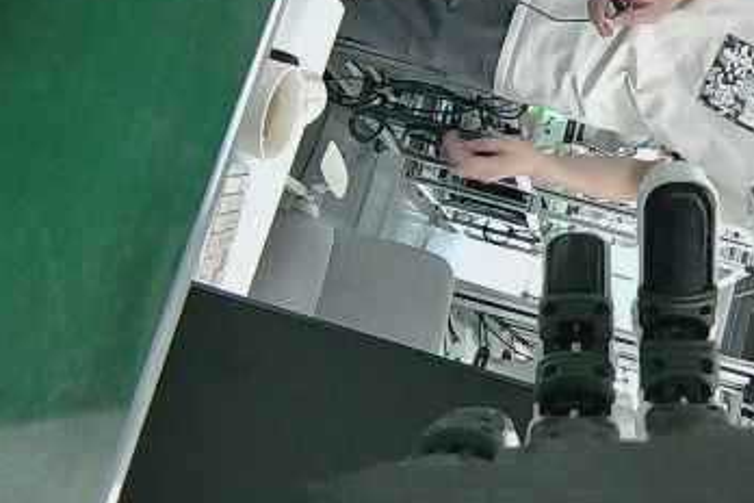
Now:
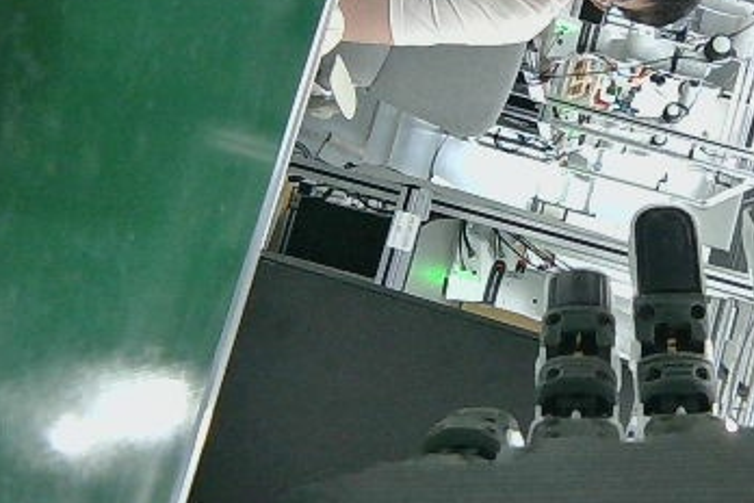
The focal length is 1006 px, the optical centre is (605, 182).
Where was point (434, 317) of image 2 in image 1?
[401, 358]
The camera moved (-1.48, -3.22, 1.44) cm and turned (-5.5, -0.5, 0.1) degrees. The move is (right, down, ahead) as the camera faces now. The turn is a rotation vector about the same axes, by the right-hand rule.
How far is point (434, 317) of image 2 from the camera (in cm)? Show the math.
In image 1: (401, 358)
Lens distortion: small
Without the rotation = (401, 358) rotated by (5.5, 0.5, -0.1) degrees = (413, 260)
Parallax in y = 260 − 317 = -57 px
Pixels from centre = 260 − 182 = 78 px
Depth = (focal length × move down − pixels from centre × move ahead) ÷ parallax = (1006 × (-3.22) − 78 × 1.44) ÷ (-57) = (-3239.32 − 112.32) ÷ (-57) = -3351.64 ÷ (-57) = 58.8 cm
